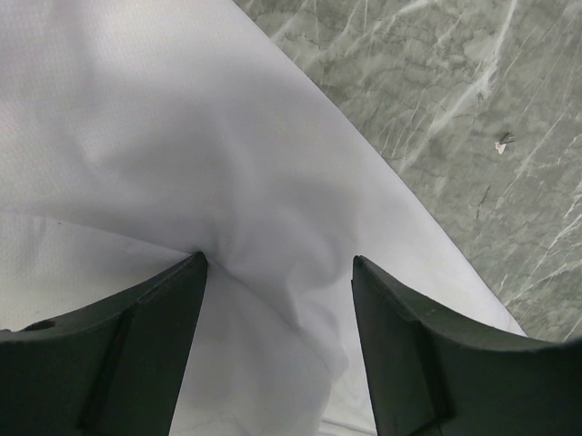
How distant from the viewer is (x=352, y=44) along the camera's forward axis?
14.9 centimetres

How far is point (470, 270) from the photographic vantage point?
22.2cm

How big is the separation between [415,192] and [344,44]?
0.276 feet

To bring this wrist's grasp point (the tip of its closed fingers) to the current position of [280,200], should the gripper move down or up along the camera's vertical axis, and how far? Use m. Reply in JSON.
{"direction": "up", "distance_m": 0.026}

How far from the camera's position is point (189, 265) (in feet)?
0.436

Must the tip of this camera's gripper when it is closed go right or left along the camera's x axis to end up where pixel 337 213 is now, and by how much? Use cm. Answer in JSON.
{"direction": "right", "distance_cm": 2.9}

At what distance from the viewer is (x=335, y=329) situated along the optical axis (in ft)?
0.630

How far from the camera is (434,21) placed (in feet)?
0.528

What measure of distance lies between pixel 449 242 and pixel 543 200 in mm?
84

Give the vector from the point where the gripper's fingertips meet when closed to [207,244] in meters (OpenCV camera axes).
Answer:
(-0.029, -0.007, 0.003)

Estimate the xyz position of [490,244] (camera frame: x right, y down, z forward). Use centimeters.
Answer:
(12.9, 1.6, 22.7)

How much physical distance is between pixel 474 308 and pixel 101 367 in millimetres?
225

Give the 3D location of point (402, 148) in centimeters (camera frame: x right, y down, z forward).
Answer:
(5.6, -3.6, 17.7)

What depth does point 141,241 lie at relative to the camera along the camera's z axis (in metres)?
0.143

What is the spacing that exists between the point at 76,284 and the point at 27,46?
84mm

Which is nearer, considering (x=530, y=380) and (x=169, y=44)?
(x=530, y=380)

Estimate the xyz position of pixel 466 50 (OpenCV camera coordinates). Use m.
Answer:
(0.087, -0.083, 0.173)

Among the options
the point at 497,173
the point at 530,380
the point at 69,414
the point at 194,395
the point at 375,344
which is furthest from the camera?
the point at 497,173

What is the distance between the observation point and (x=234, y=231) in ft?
0.502

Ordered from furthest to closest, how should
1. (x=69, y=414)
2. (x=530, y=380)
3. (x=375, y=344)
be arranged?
(x=375, y=344) > (x=69, y=414) > (x=530, y=380)

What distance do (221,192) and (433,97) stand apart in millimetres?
114

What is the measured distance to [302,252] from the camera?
166mm

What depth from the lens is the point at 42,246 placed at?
13.0cm

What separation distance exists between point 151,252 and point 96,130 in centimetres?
5.1

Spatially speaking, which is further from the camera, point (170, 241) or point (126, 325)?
point (170, 241)

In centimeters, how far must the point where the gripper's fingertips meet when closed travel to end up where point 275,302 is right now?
3.2

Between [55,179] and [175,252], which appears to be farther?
[175,252]
